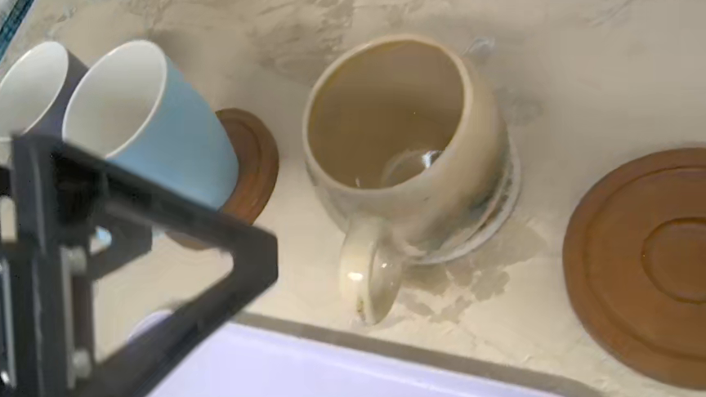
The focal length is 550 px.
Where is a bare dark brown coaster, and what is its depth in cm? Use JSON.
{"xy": [705, 257], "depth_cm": 25.8}
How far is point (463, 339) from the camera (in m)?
0.301
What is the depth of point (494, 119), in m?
0.260
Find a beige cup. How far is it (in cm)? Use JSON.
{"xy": [405, 135], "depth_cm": 33.5}
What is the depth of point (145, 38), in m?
0.560
